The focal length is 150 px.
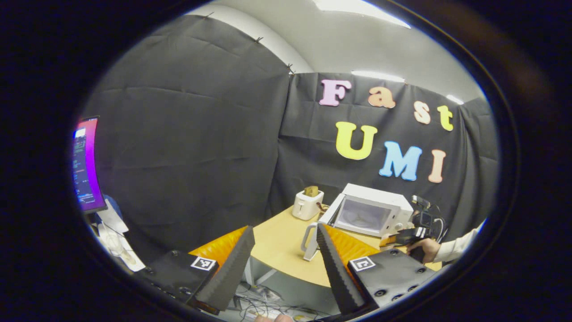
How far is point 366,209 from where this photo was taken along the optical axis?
0.805m

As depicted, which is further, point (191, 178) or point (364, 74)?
point (364, 74)

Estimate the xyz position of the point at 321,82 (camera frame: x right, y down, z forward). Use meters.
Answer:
(0.365, -0.933, 1.190)

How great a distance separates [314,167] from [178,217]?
1.112 m

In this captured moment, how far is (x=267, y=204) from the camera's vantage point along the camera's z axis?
1.347m

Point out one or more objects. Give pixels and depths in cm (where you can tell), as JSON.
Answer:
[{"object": "white toaster", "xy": [307, 203], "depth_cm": 81.2}, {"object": "monitor", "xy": [85, 165]}, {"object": "microwave", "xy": [371, 210], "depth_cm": 79.4}]

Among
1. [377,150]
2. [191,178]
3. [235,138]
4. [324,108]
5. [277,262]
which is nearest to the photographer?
[277,262]

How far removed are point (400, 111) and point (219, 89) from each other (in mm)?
1423

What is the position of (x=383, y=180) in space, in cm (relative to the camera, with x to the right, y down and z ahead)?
(81.3, 16.1, 98.4)

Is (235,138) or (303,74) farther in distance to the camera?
(303,74)

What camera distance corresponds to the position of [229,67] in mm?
694

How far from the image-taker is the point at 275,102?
116.6cm

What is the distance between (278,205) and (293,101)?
1172 mm

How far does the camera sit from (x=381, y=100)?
3.110ft

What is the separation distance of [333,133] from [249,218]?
3.601ft

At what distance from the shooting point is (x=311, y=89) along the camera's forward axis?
1.243 metres

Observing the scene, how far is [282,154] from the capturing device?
1.323 meters

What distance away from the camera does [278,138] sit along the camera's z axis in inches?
52.11
